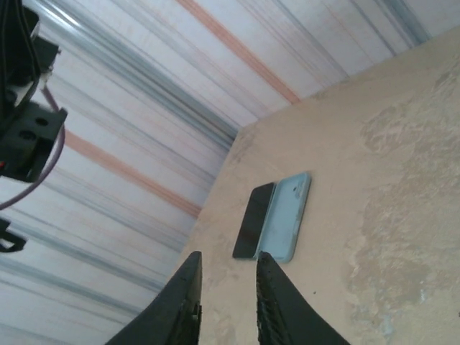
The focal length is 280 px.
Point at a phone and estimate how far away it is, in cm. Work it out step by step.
Location: (248, 238)
Edges: (242, 258), (263, 184)
Apparent size = sqrt((263 - 242)**2 + (258 - 184)**2) = 77 px
True size ~ 14.4 cm
Depth = focal length * true size / apparent size = 280 * 14.4 / 77 = 52.4 cm
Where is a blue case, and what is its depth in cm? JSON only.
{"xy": [283, 218], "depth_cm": 45.4}
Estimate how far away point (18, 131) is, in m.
0.152
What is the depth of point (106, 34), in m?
0.713
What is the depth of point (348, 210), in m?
0.362
